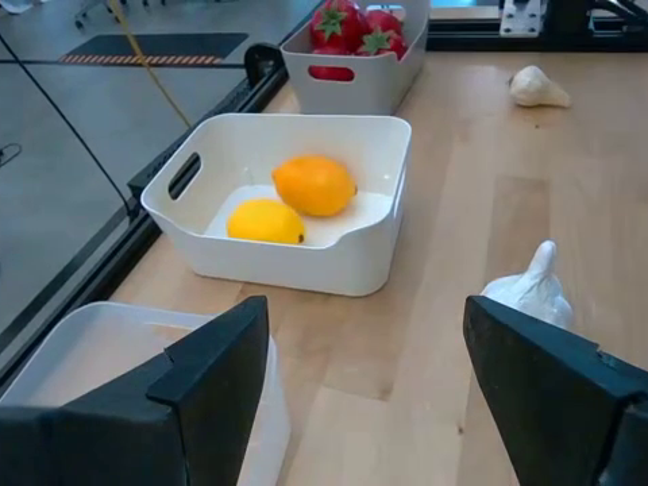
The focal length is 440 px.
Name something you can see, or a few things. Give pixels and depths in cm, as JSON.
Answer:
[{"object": "garlic bulb", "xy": [529, 289], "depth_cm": 26.9}]

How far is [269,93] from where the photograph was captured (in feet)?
1.952

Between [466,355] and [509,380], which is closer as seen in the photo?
[509,380]

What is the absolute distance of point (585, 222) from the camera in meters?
0.361

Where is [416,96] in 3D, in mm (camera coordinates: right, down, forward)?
(116, -184, 550)

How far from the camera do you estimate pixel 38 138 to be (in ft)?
8.216

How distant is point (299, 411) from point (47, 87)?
353.9 cm

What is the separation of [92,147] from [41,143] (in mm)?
373

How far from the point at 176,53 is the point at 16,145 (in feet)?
3.942

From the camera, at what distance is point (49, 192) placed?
208.5cm

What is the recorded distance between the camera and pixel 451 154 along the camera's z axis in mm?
454

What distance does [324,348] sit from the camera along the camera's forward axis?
31.3 cm

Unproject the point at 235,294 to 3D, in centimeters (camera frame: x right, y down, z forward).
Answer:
(-7.3, 4.3, 36.2)

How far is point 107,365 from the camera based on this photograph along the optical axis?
0.331 m

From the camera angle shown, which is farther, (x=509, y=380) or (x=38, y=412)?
(x=509, y=380)

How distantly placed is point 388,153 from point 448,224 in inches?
3.24

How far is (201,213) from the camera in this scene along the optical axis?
1.352 ft

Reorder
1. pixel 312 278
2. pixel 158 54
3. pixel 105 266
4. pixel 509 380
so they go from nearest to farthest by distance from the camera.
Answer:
1. pixel 509 380
2. pixel 312 278
3. pixel 105 266
4. pixel 158 54
